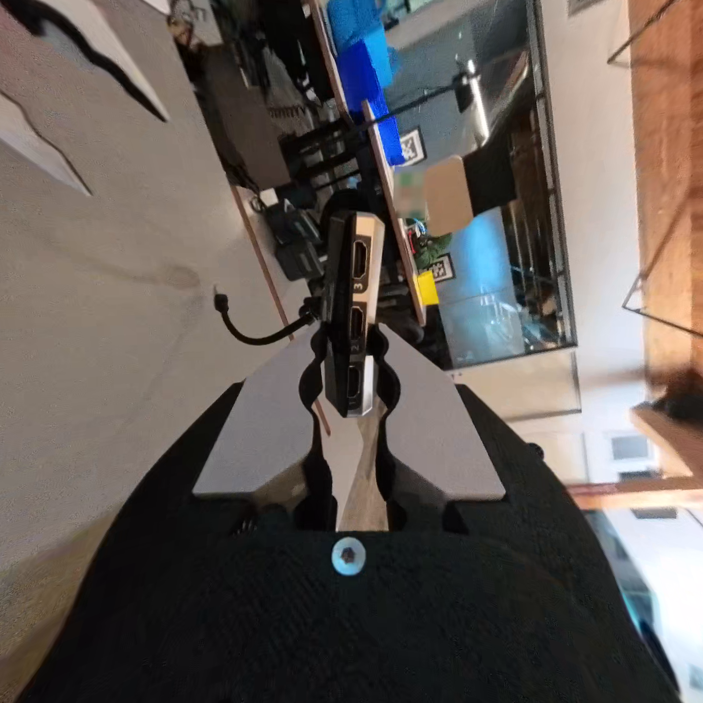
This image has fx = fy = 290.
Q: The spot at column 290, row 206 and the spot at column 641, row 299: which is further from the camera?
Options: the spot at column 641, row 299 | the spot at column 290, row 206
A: the spot at column 641, row 299
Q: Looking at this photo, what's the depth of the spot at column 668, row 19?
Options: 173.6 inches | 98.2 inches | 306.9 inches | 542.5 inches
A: 98.2 inches
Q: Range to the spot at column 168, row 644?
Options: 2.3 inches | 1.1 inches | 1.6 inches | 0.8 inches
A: 1.6 inches
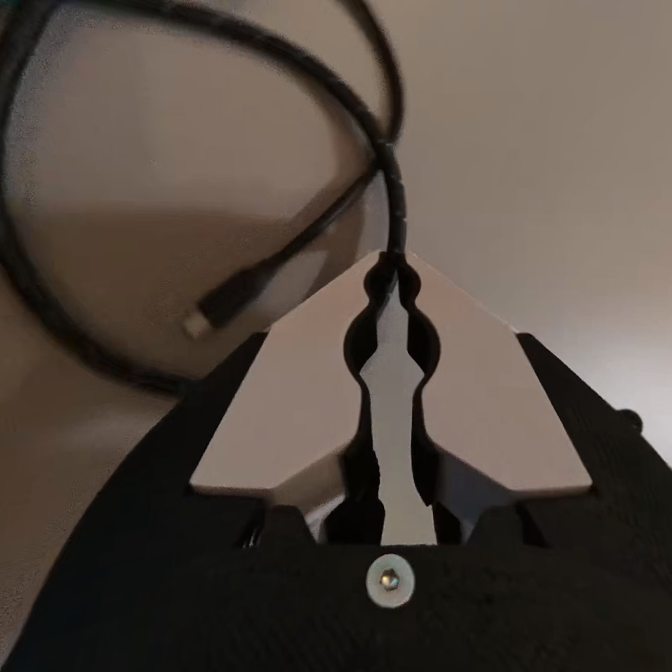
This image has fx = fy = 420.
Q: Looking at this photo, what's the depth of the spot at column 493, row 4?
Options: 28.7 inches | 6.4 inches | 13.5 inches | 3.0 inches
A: 6.4 inches
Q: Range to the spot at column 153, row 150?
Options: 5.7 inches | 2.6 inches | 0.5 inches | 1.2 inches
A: 5.7 inches
